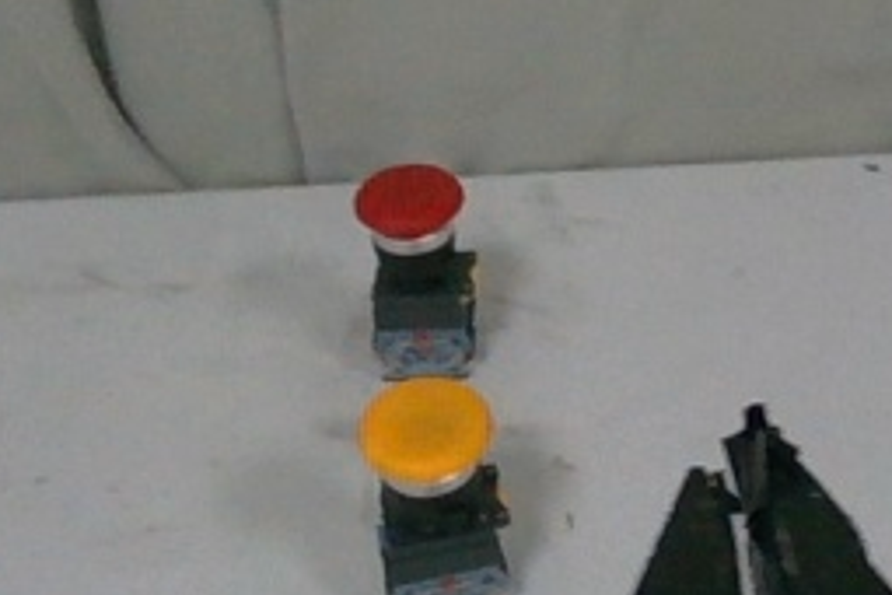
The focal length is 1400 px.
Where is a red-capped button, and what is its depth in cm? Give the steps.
Position in the image: (407, 201)
Edge pixels: (355, 204), (459, 204)
Apparent size = 459 - 355 = 104 px
Actual size ≈ 3.6 cm
Distance = focal length × actual size / apparent size = 1400 × 3.6 / 104 = 48.5 cm
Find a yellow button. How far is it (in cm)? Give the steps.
Position in the image: (432, 425)
Edge pixels: (362, 432), (491, 432)
Apparent size = 491 - 362 = 129 px
Actual size ≈ 3.6 cm
Distance = focal length × actual size / apparent size = 1400 × 3.6 / 129 = 39.1 cm
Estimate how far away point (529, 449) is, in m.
0.48
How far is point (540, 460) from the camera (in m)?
0.48
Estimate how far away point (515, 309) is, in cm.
54.6
